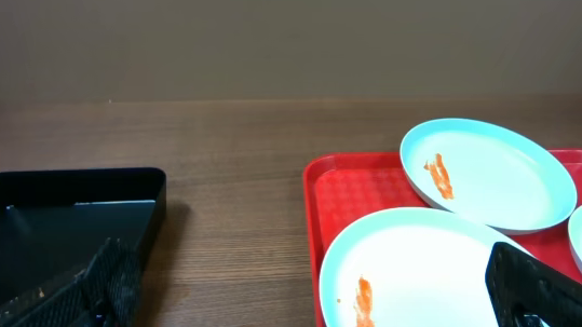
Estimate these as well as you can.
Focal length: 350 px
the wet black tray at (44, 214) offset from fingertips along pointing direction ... 20.4 centimetres
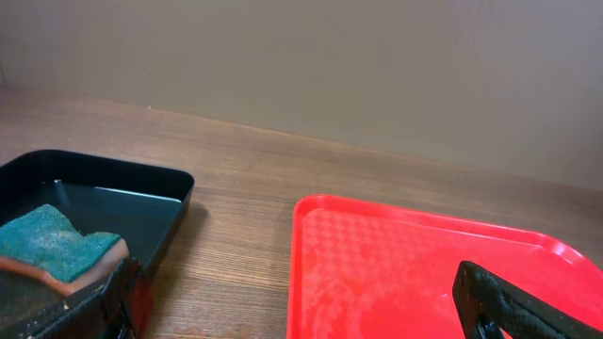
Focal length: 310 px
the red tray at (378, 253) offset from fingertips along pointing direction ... 21.1 centimetres
